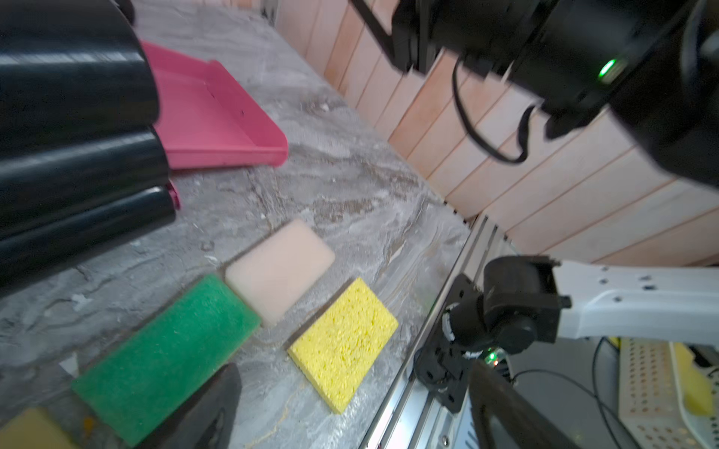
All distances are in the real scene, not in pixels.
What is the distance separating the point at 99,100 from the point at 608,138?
63.0 cm

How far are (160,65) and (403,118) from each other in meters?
0.46

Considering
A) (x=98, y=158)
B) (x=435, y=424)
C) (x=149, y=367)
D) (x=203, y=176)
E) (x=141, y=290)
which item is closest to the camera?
(x=98, y=158)

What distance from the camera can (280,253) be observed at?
0.931 feet

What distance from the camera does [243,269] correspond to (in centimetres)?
25.7

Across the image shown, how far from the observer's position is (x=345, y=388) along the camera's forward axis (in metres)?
0.25

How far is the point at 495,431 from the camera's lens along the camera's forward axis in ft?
0.26

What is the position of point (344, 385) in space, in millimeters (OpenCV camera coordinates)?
(-9, 148, 255)

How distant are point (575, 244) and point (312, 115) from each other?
22.80 inches

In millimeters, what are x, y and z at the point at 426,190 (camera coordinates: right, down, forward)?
(154, -77, 528)

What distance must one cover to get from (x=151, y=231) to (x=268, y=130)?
17.3 centimetres

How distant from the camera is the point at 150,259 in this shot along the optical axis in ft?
0.81

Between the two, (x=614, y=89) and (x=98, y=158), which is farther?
(x=98, y=158)

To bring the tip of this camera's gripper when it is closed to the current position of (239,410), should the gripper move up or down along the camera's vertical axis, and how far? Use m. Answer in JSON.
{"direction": "down", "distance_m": 0.098}

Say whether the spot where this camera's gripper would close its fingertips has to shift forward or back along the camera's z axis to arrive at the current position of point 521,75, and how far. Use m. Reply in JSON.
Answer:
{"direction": "forward", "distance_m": 0.055}

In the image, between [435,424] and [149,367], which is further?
[435,424]

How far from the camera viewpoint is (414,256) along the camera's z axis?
1.354 feet

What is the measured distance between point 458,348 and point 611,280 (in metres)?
0.18

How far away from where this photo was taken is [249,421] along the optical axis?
0.721ft

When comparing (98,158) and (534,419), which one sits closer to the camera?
(534,419)

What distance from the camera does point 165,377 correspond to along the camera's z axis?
0.642 ft

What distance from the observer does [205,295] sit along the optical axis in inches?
9.28

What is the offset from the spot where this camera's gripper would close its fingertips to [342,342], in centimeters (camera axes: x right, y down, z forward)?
(-1.2, 6.4, 17.9)

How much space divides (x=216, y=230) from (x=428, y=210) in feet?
1.21

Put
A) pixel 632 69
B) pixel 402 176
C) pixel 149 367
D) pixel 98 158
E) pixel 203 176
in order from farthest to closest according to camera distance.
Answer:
pixel 402 176 → pixel 203 176 → pixel 149 367 → pixel 98 158 → pixel 632 69

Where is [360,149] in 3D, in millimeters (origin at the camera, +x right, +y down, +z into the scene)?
(15, -149, 499)

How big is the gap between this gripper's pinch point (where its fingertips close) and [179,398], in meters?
0.18
